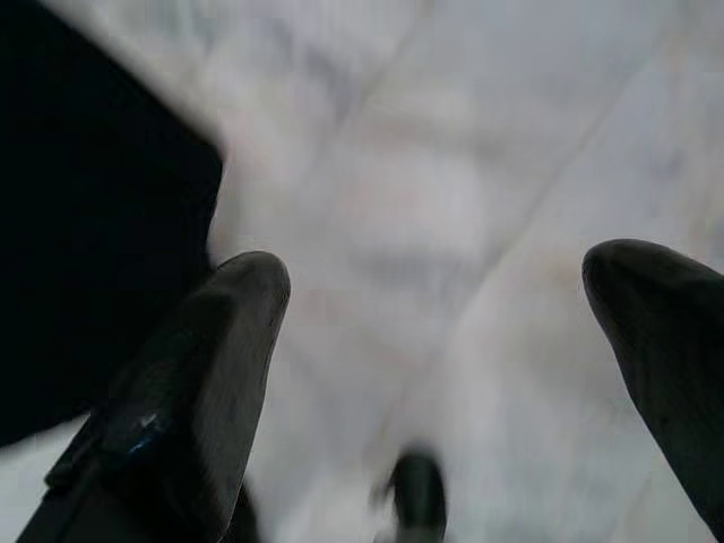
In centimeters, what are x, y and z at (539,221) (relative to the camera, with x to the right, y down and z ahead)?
(24.8, -6.4, 64.4)

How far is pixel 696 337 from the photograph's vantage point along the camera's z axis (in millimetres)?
67

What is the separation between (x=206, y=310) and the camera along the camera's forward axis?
0.225 ft

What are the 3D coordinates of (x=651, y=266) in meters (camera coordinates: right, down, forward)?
(0.051, 0.000, 0.080)

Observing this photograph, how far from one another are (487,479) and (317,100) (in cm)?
58.9

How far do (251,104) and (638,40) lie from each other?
25.66 inches

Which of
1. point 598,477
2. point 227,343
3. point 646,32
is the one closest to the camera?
point 227,343

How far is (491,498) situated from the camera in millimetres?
580

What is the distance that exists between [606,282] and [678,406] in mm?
27

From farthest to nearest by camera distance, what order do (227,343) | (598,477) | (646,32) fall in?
(646,32), (598,477), (227,343)

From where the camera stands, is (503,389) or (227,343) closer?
(227,343)

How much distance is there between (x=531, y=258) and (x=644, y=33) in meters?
0.47

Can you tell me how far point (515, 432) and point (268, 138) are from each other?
0.55 metres

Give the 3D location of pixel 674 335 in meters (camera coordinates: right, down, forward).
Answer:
(0.049, 0.011, 0.071)

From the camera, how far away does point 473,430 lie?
23.40 inches

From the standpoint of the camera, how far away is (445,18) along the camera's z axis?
745mm

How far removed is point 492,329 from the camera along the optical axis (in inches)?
24.37

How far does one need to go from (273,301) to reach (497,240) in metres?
0.59

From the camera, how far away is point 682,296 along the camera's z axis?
2.75 inches

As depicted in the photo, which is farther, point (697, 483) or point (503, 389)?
point (503, 389)

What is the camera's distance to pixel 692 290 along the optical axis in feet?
0.23

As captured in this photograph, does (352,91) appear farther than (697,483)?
Yes

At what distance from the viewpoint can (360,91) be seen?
702 millimetres
